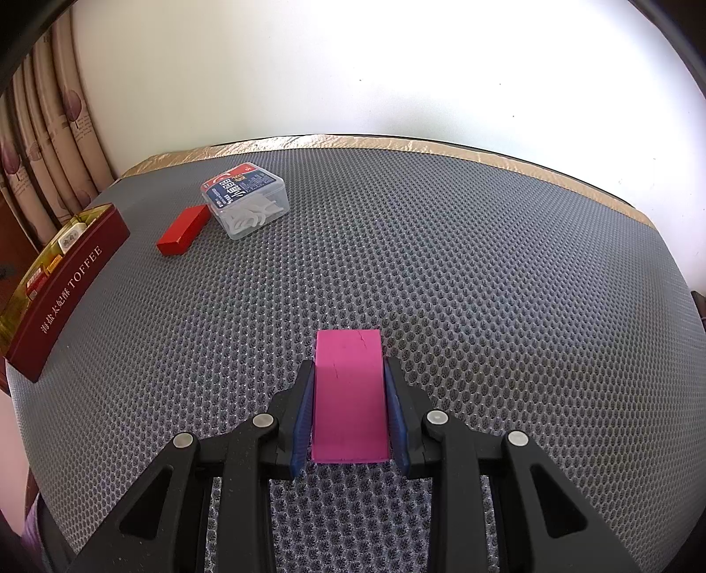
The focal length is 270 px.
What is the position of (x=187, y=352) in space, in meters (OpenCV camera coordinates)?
(-0.098, 0.033, 0.140)

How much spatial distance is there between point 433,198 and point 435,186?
0.076 ft

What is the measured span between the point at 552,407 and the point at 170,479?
161mm

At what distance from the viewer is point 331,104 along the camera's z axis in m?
0.35

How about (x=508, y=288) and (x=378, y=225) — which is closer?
(x=508, y=288)

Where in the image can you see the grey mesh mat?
[486, 287]

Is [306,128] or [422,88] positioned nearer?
[422,88]

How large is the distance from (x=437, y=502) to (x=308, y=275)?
146 millimetres

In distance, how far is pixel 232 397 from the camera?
0.405 ft

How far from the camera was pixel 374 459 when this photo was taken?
0.09 metres

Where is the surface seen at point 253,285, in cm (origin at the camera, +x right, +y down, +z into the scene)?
(-6.4, -0.8, 17.0)

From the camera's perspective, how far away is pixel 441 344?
0.443ft

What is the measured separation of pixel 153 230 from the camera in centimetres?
24.3

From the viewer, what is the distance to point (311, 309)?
15.5cm

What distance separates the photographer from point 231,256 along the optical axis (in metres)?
0.19

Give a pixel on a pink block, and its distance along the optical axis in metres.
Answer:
(349,397), 0.102 metres

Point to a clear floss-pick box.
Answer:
(247, 203)

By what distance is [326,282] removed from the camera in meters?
0.17

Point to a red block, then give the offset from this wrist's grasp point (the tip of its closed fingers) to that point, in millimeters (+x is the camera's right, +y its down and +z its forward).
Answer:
(183, 229), offset (-149, -97, 73)

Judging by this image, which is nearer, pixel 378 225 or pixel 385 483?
pixel 385 483

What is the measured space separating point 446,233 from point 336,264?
85mm
